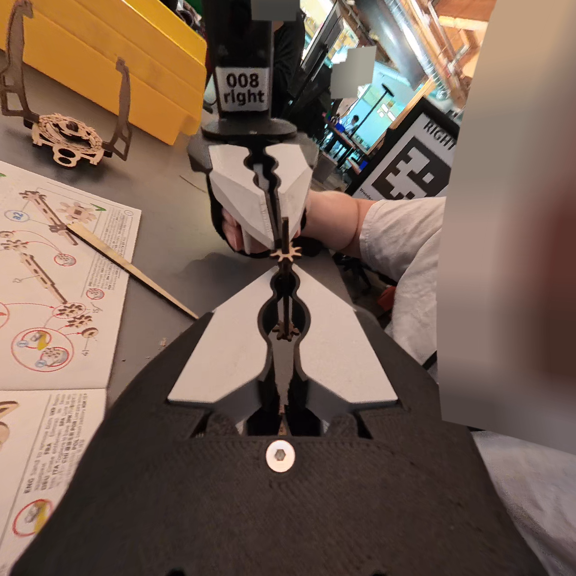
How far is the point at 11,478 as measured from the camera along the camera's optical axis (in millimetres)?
81

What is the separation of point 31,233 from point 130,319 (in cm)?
7.8

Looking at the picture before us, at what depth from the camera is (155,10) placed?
35.2cm

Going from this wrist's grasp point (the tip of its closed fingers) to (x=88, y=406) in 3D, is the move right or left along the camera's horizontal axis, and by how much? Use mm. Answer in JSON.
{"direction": "left", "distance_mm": 89}

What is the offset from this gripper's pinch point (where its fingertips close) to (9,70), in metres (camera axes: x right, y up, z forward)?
(-0.186, 0.131, 0.009)

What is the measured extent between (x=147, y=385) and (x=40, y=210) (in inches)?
6.76

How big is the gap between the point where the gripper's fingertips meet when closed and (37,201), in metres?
0.173

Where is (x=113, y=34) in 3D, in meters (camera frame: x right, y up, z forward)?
(-0.167, 0.244, 0.232)

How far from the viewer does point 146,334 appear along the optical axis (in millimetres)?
152

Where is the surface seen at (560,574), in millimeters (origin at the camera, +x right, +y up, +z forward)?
(230, -242, 204)

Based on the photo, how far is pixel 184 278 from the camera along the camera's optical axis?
0.199m

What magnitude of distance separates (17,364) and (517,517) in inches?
15.20

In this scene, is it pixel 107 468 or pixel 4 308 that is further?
pixel 4 308

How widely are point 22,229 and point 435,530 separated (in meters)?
0.225

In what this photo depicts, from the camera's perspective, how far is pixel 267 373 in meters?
0.072

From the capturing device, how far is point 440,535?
4.0 cm

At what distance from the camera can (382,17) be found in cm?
434.5

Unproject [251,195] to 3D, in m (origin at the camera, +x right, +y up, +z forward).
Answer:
(-0.018, 0.046, 0.121)

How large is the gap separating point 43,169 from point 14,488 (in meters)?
0.206

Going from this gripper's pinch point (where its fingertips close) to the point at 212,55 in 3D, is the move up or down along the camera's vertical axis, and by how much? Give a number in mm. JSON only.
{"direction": "up", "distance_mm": 146}

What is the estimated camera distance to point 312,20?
3.998 meters

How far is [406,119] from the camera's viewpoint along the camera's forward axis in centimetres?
62.2

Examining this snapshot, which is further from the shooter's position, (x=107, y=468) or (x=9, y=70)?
(x=9, y=70)

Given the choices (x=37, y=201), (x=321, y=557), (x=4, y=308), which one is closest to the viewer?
(x=321, y=557)

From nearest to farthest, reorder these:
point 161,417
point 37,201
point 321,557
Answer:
point 321,557, point 161,417, point 37,201

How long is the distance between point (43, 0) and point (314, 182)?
13.566 feet

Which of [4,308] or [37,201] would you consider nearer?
[4,308]
